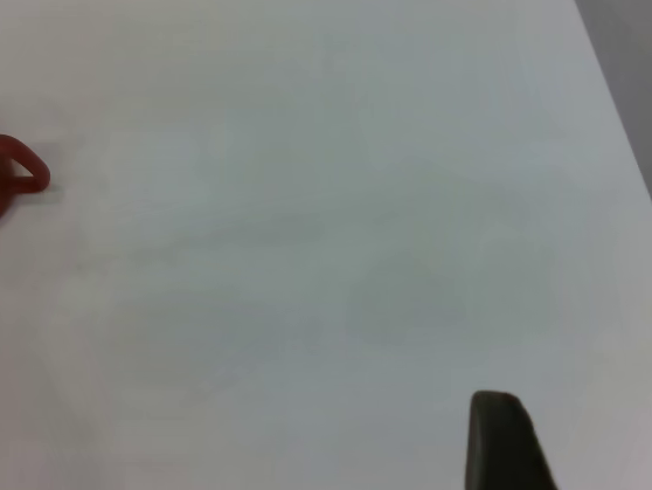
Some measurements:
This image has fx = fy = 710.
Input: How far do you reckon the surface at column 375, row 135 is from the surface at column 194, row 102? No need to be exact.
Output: About 0.14 m
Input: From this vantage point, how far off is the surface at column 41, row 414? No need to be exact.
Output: About 0.44 m
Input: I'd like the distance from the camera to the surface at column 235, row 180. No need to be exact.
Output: About 0.51 m
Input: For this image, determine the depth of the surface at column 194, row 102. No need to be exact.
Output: About 0.55 m
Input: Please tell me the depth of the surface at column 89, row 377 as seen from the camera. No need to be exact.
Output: About 0.45 m
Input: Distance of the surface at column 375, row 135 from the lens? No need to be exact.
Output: About 0.52 m
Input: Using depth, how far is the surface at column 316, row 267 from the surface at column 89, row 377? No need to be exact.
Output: About 0.16 m
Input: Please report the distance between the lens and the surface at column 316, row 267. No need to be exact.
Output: About 0.47 m
